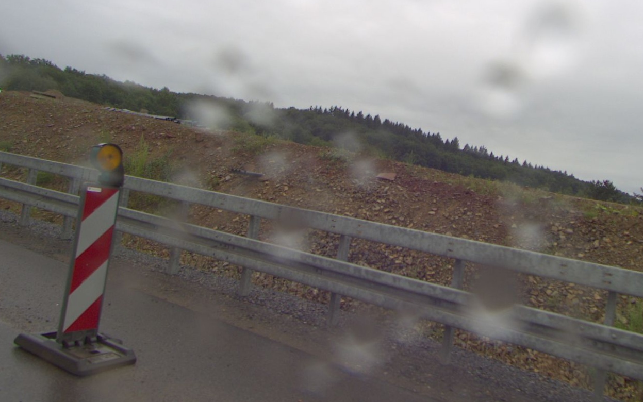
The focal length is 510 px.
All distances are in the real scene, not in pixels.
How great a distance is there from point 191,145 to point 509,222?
41.1ft

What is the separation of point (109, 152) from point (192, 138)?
347cm

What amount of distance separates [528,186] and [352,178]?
489cm

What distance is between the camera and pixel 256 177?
15.6 m

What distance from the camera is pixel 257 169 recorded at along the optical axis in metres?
16.2

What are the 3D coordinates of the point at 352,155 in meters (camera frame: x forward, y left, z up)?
(15.97, -1.01, 1.37)

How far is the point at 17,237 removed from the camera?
8.40 metres

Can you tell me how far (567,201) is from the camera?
39.0ft

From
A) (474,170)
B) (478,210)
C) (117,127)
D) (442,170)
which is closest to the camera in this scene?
(478,210)

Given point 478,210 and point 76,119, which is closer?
point 478,210

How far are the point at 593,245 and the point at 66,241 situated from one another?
9638 millimetres

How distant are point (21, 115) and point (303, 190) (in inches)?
788

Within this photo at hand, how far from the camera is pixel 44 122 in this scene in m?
25.8

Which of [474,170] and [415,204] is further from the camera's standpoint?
[474,170]

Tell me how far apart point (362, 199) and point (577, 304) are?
6017 mm

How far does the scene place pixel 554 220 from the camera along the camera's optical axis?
10840 millimetres

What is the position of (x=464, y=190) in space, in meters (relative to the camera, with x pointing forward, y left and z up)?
(12.71, -3.69, 0.25)

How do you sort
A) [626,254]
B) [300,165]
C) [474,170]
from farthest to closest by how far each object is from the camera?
[300,165], [474,170], [626,254]

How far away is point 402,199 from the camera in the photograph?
12.7 m

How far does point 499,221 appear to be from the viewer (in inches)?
446

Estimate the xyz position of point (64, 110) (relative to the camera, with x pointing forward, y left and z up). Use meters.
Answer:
(27.34, 12.71, 4.42)

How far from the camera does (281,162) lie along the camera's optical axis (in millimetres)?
16212

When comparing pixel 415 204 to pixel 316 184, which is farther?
pixel 316 184
